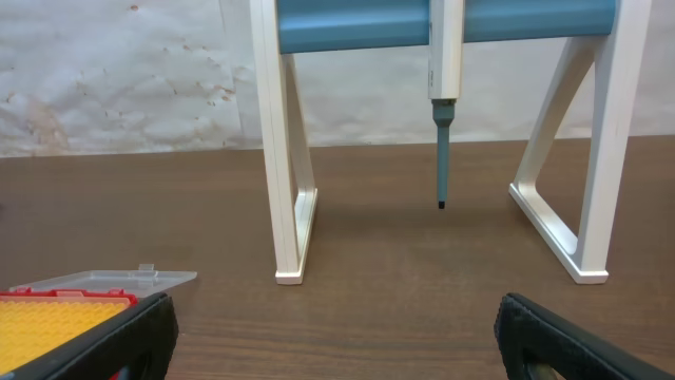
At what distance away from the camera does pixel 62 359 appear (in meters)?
0.062

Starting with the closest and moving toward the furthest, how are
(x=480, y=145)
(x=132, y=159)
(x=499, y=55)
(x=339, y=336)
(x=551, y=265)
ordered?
(x=339, y=336)
(x=551, y=265)
(x=499, y=55)
(x=480, y=145)
(x=132, y=159)

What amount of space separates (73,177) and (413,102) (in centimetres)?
58.7

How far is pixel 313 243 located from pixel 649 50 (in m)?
0.574

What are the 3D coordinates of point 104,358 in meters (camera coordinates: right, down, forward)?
(-0.047, 0.034, 0.070)

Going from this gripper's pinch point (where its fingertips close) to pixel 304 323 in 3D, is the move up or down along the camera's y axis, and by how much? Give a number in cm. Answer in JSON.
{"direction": "down", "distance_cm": 8.3}

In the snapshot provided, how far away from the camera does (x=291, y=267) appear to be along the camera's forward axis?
1.113 ft

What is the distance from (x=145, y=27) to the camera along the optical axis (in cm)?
55.4

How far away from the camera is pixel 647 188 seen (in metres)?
0.437

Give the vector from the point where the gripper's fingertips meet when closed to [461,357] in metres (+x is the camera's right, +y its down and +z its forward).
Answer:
(0.096, 0.095, 0.162)

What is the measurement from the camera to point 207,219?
0.448 meters

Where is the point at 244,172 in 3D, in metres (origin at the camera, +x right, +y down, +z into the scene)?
(-0.146, -0.032, 0.553)

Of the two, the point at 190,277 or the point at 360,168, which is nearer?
the point at 190,277

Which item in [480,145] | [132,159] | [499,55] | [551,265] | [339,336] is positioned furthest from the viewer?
[132,159]

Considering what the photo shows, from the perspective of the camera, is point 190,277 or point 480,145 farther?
point 480,145

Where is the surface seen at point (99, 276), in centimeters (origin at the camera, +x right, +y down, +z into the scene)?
(-25.1, 8.9, 36.5)

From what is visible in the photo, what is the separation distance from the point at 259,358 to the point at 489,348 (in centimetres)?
18.0

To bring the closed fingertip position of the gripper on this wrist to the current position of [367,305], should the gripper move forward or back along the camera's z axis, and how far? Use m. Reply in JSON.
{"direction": "forward", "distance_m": 0.212}

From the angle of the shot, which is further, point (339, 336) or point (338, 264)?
point (338, 264)

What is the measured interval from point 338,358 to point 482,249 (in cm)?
19.2

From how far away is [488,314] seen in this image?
0.294 m

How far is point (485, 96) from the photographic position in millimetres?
562

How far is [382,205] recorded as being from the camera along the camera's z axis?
447mm

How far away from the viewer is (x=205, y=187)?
0.521m

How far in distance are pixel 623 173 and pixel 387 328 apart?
420 mm

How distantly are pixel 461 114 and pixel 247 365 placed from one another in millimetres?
495

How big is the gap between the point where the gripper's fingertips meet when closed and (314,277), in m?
0.253
